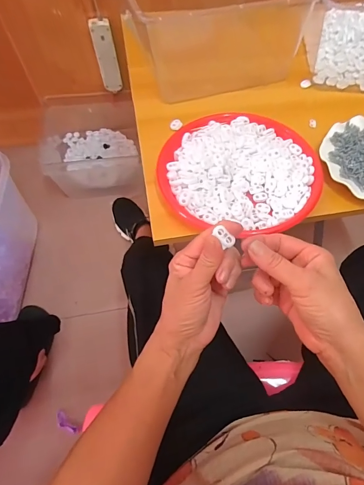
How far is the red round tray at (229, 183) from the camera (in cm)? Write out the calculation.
Edges: (156, 174), (323, 174)
Actual size ~ 25.3 cm
Size in pixels = 323 - 156 = 167 px
Focal length ~ 340 px
Depth = focal length * actual size / size in pixels = 340 * 25.3 / 167 = 51.5 cm
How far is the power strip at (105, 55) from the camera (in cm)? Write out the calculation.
Edges: (97, 17), (115, 93)
Actual size ~ 22.4 cm
Size in pixels = sqrt((115 - 97)**2 + (93 - 17)**2) = 78 px
Depth = focal length * actual size / size in pixels = 340 * 22.4 / 78 = 97.6 cm
